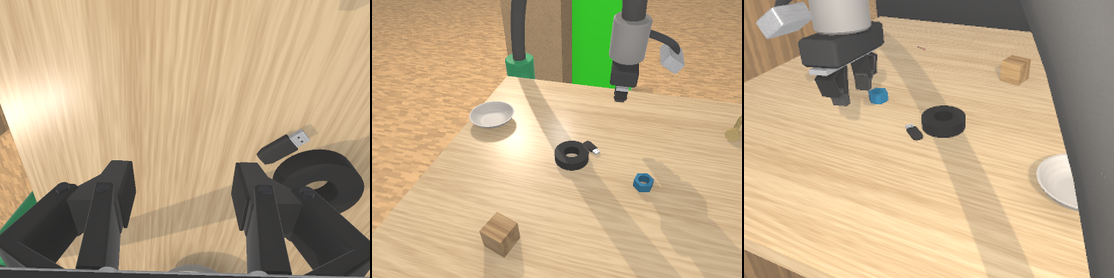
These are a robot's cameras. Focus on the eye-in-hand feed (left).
* **distance between the USB stick seen at 282,146 and the spot at pixel 332,78 (cm):** 6
* **the spot at pixel 14,185 z-depth (cm):** 162
* **deeper of the USB stick seen at 282,146 and the spot at pixel 332,78:** USB stick seen at 282,146
* **depth to the spot at pixel 167,185 (cm):** 25
* **less depth (the spot at pixel 365,147 vs the spot at pixel 135,20):** spot at pixel 135,20
* **camera range to the spot at pixel 343,68 (cm):** 17
* **depth of the spot at pixel 299,52 (cm):** 16
